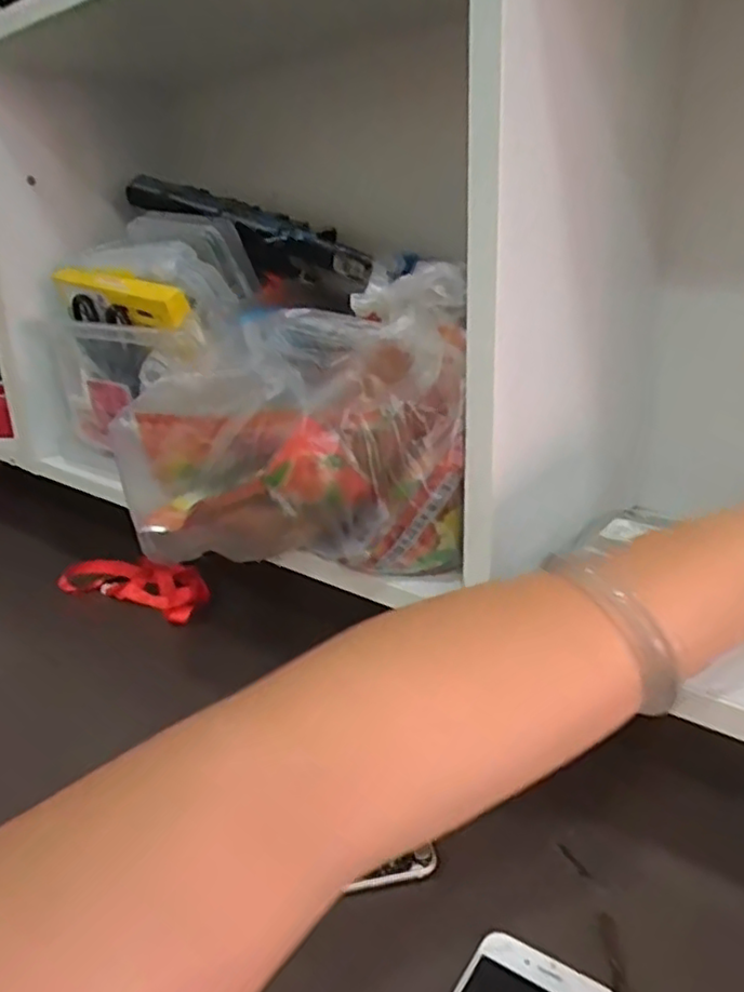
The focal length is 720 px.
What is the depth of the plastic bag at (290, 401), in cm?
42.3
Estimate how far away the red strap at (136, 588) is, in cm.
70.1
